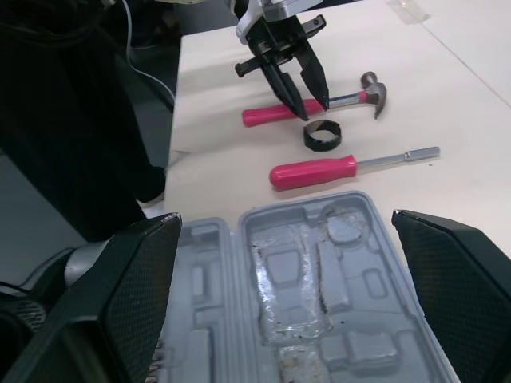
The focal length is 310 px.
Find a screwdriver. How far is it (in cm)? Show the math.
Pixel: (307, 173)
Opposite edges: (270, 179), (439, 153)
Span in the image = sqrt((439 - 270)^2 + (179 - 153)^2) = 171 px
Actual span: about 17.9 cm
Depth = focal length * actual span / span in the image = 310 * 17.9 / 171 = 32.5 cm
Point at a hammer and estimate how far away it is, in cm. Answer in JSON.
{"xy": [373, 95], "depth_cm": 38.2}
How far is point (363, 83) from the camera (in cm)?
40.8
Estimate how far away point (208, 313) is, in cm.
24.3
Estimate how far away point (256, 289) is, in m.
0.250
